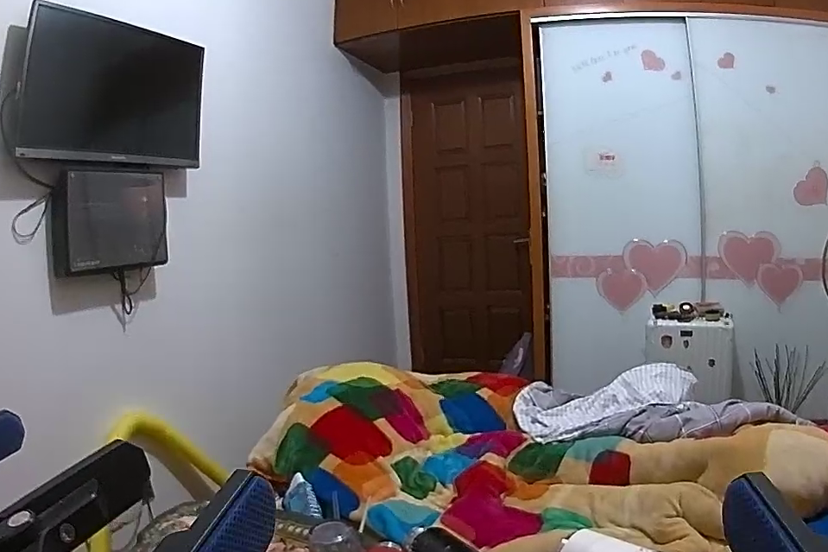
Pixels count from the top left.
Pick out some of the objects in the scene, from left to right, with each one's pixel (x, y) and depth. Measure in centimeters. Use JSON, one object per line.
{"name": "black flat-screen television", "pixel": [93, 88], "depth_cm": 104.5}
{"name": "brown wooden door", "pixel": [466, 189], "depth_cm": 302.3}

